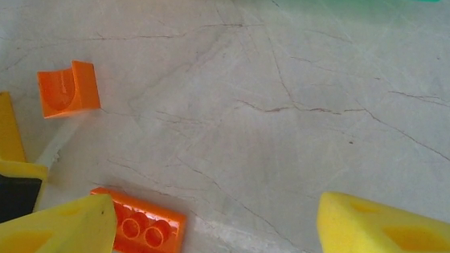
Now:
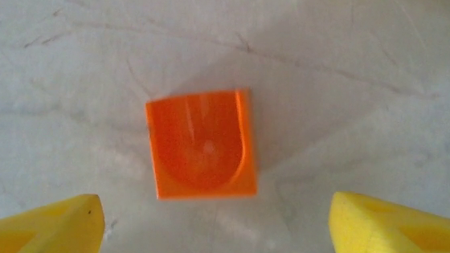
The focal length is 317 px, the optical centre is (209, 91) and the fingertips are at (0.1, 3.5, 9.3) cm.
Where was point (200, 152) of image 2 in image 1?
[61, 93]
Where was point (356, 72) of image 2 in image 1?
[149, 34]
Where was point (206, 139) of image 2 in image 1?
[63, 87]
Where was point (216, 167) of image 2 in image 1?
[66, 99]
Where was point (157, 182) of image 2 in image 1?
[43, 110]
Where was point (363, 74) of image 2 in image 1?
[152, 34]
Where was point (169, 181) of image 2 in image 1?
[48, 109]
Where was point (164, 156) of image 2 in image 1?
[46, 97]
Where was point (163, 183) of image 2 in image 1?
[46, 110]
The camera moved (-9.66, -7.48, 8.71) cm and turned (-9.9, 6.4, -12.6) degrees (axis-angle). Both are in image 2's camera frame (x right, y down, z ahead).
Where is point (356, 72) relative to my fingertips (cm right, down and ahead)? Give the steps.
Match in image 1: (149, 34)
Lens distortion: small
Corrected for the turn = (149, 34) rotated by (9.9, -6.4, 12.6) degrees = (129, -44)
Parallax in x = 129 − 356 = -227 px
Pixels from centre = 129 − 209 = -80 px
Depth = (focal length × move right − pixels from centre × move ahead) / parallax = (317 × (-9.66) − (-80) × 8.71) / (-227) = (-3062.22 − (-696.8)) / (-227) = -2365.42 / (-227) = 10.4 cm
Right of the camera = (x − centre x) × depth / focal length = (356 − 209) × 10.4 / 317 = 4.8 cm
Down from the camera = (y − centre y) × depth / focal length = (72 − 91) × 10.4 / 317 = -0.6 cm
From the fingertips = (right, down, depth) − fingertips = (4.8, -0.6, 10.4) − (0.1, 3.5, 9.3) = (4.7, -4.1, 1.1) cm
Is that point where the fingertips would close? no
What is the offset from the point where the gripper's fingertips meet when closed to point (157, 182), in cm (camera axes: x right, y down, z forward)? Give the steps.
Match in image 1: (43, 110)
Lens distortion: small
Corrected for the turn = (43, 110) rotated by (9.9, -6.4, 12.6) degrees = (-2, 11)
Parallax in y = 11 − 182 = -171 px
Pixels from centre = 11 − 91 = -80 px
Depth = (focal length × move down − pixels from centre × move ahead) / parallax = (317 × (-7.48) − (-80) × 8.71) / (-171) = (-2371.16 − (-696.8)) / (-171) = -1674.36 / (-171) = 9.8 cm
Right of the camera = (x − centre x) × depth / focal length = (157 − 209) × 9.8 / 317 = -1.6 cm
Down from the camera = (y − centre y) × depth / focal length = (182 − 91) × 9.8 / 317 = 2.8 cm
From the fingertips = (right, down, depth) − fingertips = (-1.6, 2.8, 9.8) − (0.1, 3.5, 9.3) = (-1.7, -0.7, 0.5) cm
Is that point where the fingertips would close? maybe
